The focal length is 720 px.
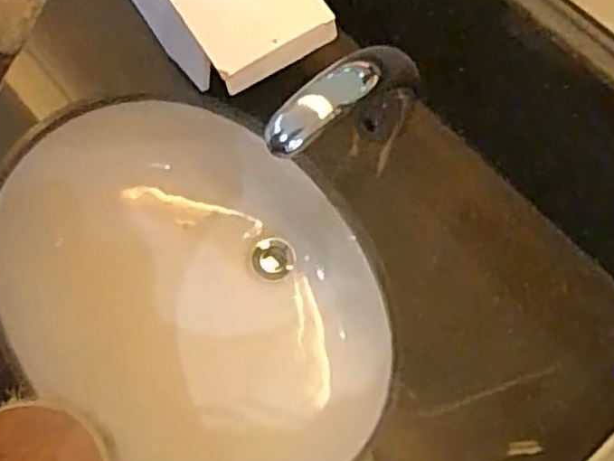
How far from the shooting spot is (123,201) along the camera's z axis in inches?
31.95

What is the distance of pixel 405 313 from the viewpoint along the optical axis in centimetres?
71.8

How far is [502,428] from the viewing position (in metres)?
0.67

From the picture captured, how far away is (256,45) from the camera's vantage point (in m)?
0.63

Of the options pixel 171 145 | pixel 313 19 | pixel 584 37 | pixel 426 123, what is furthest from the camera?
pixel 171 145

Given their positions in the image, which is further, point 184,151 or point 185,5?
point 184,151

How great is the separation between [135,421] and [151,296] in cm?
14.1

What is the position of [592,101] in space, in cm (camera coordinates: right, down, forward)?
(25.3, -11.6, 66.7)

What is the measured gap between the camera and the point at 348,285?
33.93 inches

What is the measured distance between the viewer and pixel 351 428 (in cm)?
78.2

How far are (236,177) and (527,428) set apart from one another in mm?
410

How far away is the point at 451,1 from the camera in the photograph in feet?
2.30

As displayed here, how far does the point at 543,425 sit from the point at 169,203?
0.45 meters

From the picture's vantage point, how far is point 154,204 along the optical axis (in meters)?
0.83

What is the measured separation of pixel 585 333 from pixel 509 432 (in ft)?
0.37

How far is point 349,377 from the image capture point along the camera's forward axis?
81.6cm

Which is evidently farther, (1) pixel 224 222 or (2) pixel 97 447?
(1) pixel 224 222

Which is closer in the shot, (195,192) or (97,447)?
(97,447)

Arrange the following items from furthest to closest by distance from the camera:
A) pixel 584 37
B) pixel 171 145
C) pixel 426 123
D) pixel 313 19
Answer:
1. pixel 171 145
2. pixel 426 123
3. pixel 313 19
4. pixel 584 37

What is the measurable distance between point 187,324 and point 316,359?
151 mm

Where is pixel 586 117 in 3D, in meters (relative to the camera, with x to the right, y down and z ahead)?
(0.250, -0.103, 0.675)

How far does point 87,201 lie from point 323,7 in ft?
1.14

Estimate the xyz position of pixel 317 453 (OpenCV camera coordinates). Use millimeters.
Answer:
(9, 230, 766)
